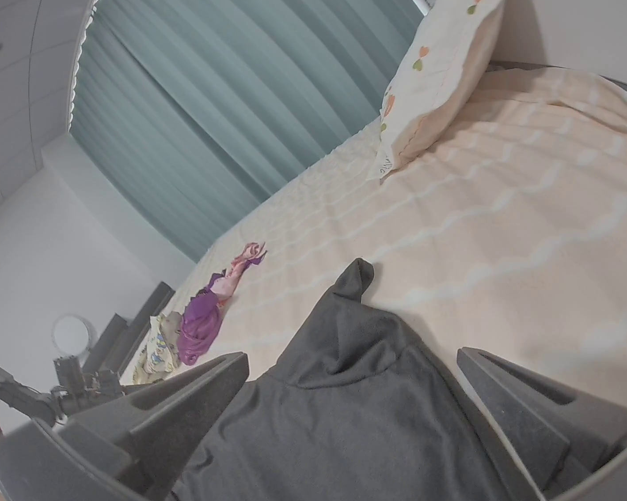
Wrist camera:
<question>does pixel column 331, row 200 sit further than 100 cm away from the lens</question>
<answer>no</answer>
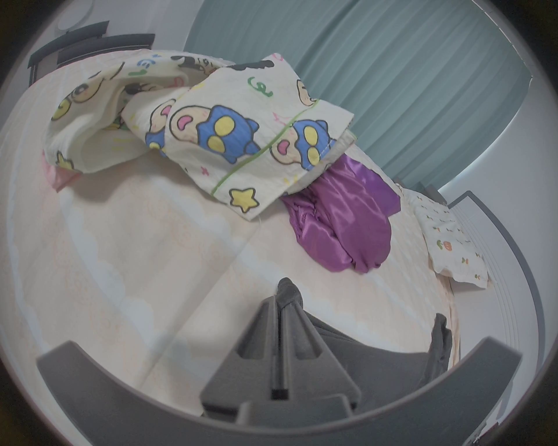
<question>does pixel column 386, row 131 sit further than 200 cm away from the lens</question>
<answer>no</answer>
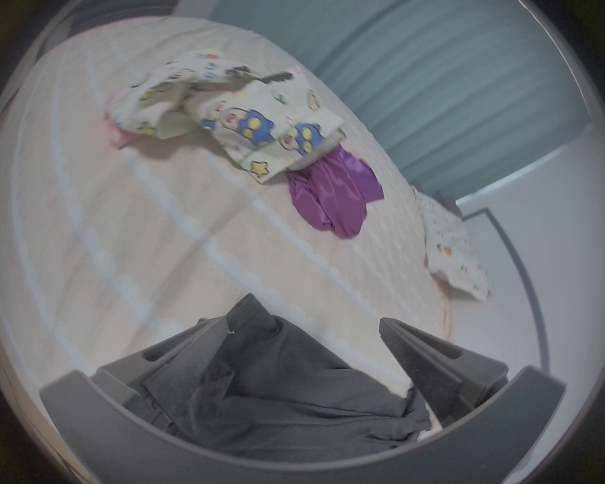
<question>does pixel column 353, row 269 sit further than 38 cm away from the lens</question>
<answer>no</answer>
